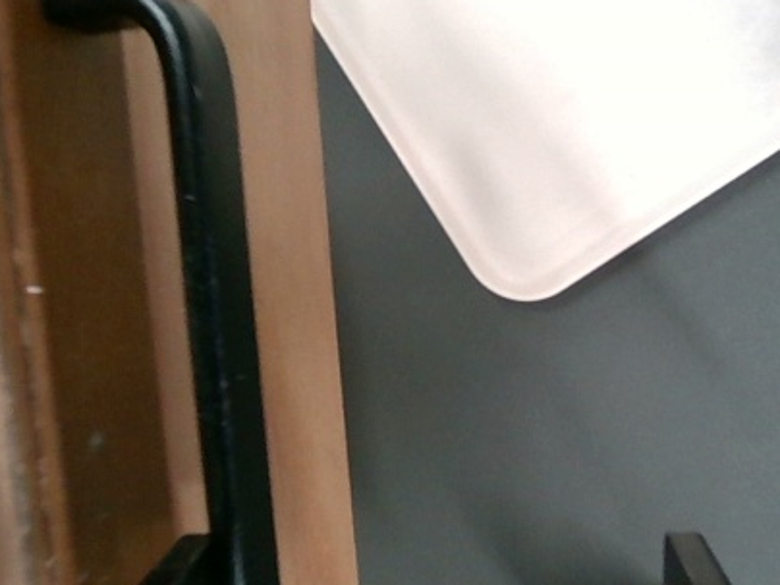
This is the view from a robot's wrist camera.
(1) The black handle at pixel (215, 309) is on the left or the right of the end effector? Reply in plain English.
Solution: The side of the gripper that the black handle at pixel (215, 309) is on is the left.
